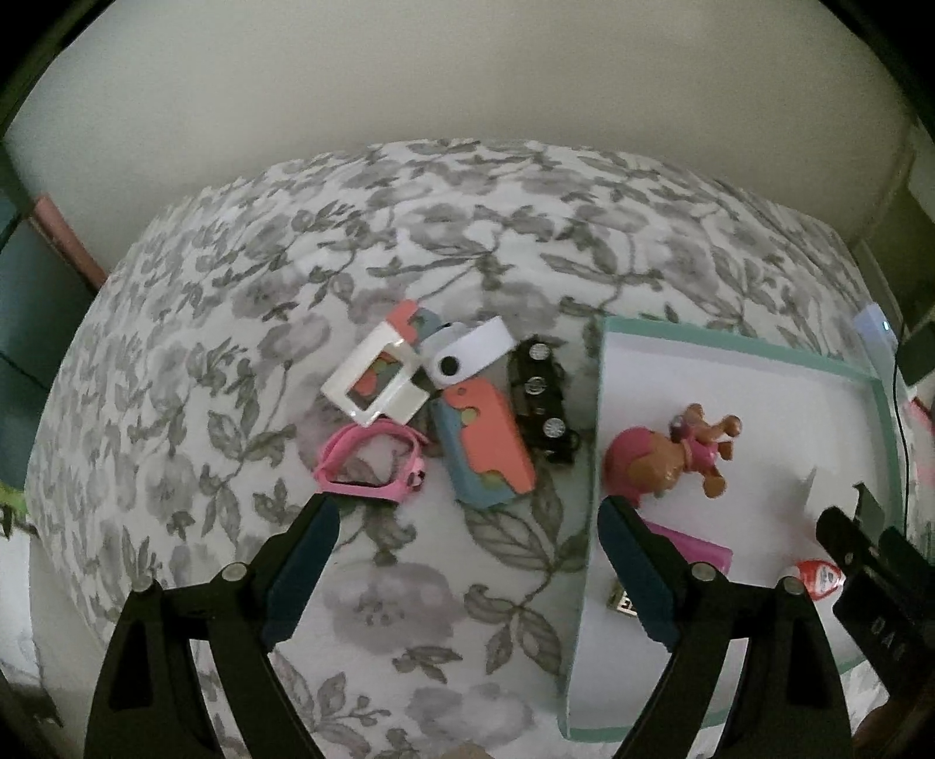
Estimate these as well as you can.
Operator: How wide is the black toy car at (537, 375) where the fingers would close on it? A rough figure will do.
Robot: roughly 3 centimetres
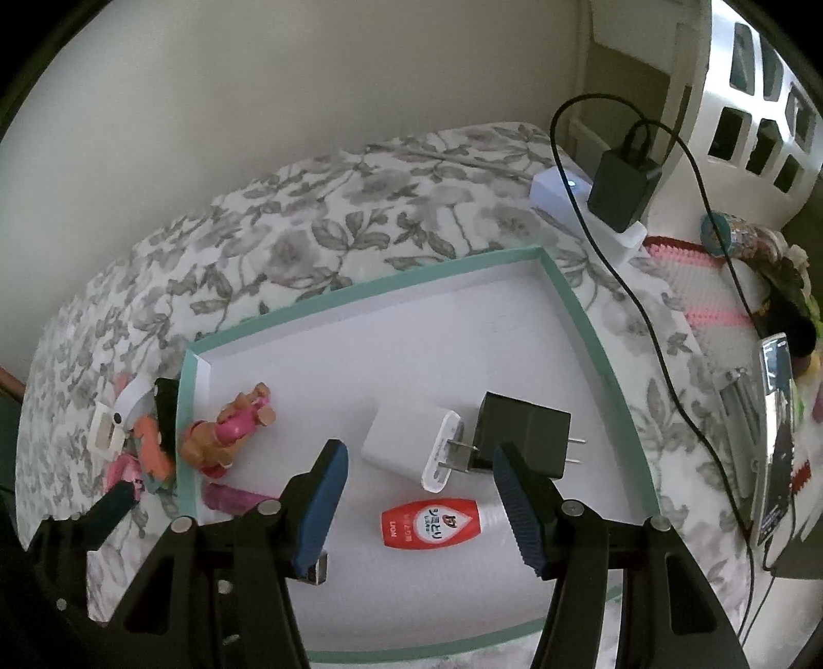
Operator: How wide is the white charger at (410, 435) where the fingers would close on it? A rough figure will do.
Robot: roughly 4 centimetres
